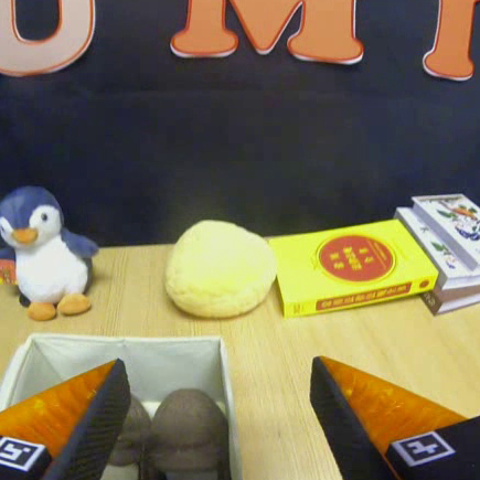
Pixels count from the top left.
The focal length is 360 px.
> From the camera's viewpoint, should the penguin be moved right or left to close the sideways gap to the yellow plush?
Right
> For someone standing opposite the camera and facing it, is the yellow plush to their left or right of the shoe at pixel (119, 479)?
Left
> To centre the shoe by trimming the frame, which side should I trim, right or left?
Right
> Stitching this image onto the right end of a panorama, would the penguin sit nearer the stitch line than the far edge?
Yes
